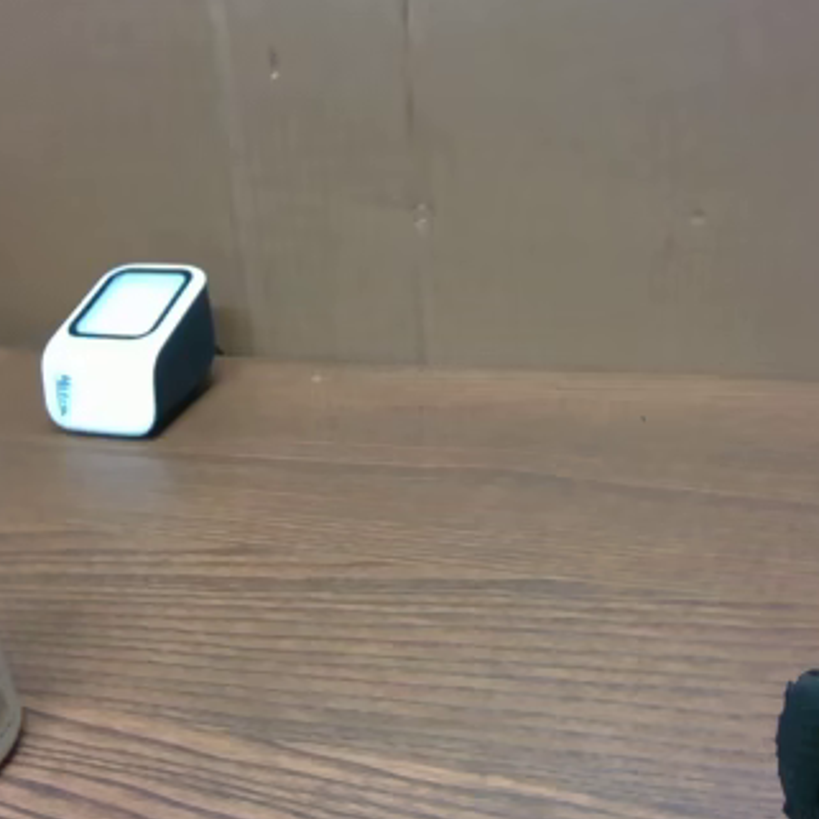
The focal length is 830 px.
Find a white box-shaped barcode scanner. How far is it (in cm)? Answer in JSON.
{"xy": [128, 355], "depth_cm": 55.3}
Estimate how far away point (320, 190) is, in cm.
62.1
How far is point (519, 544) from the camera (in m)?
0.432
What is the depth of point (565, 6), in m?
0.523
